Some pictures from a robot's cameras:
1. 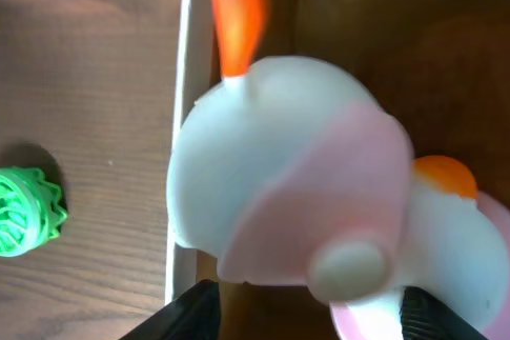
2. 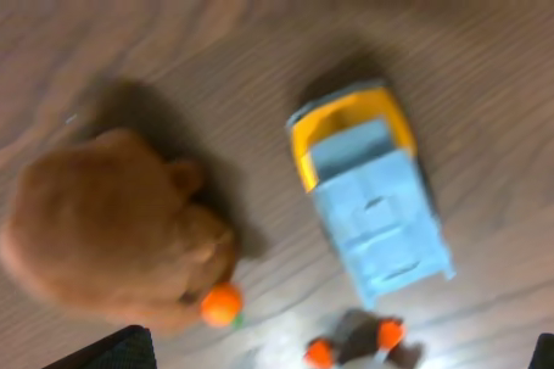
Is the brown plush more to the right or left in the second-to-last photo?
Right.
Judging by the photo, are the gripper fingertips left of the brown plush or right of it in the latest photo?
Right.
